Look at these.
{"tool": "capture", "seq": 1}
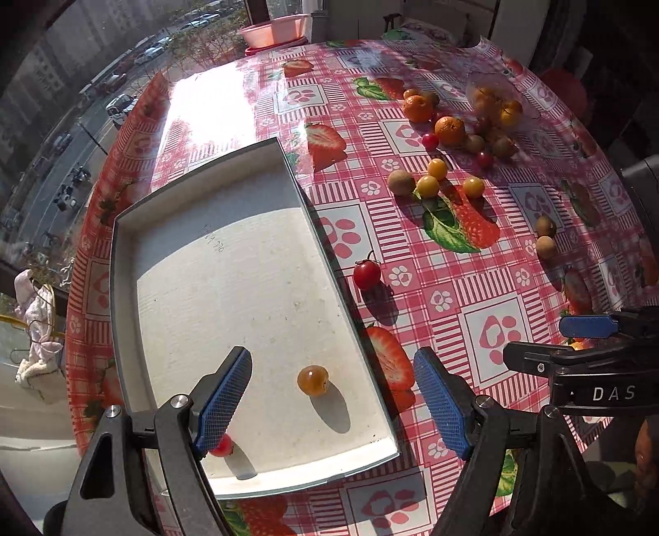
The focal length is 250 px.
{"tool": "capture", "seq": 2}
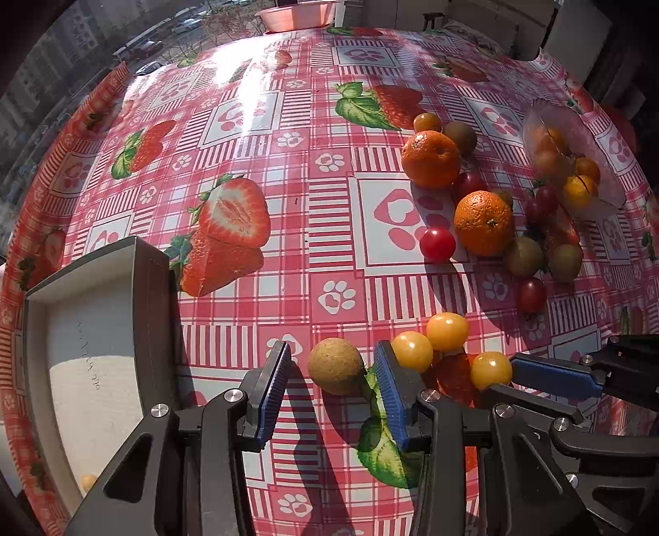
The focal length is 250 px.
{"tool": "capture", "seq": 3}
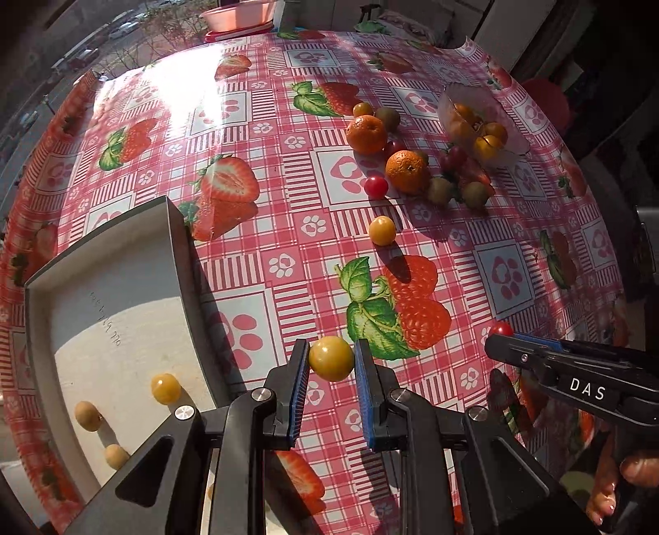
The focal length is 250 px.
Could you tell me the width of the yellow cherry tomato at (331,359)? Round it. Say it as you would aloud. two centimetres
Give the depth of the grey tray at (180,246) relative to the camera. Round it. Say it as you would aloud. sixteen centimetres
